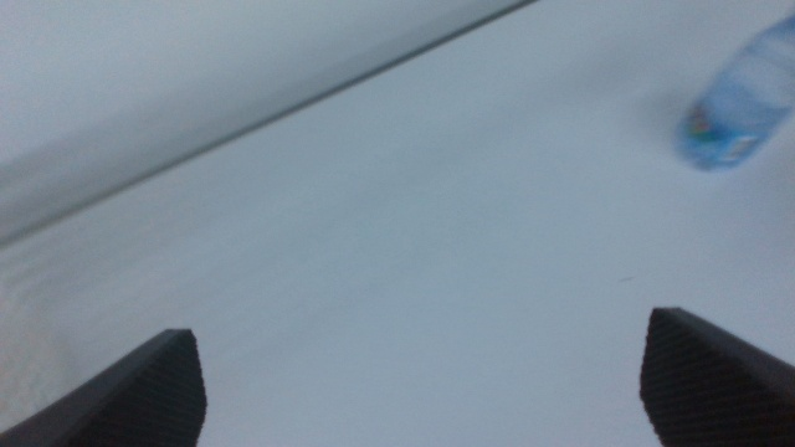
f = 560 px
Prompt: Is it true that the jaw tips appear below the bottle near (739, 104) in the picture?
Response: yes

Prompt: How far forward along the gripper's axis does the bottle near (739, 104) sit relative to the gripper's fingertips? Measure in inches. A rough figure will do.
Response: 13 inches

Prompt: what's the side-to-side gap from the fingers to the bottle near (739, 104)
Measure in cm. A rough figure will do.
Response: 26 centimeters right

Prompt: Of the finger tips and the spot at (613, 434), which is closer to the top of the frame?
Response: the finger tips

